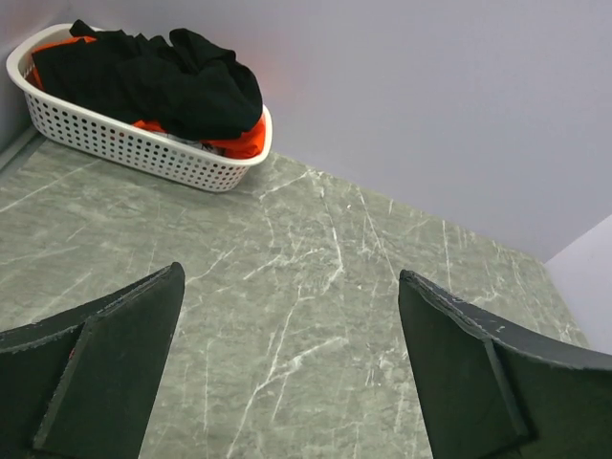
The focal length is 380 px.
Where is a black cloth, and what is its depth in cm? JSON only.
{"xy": [187, 85], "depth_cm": 47.6}
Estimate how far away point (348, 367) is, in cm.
49.4
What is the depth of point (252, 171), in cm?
68.7
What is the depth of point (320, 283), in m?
0.574
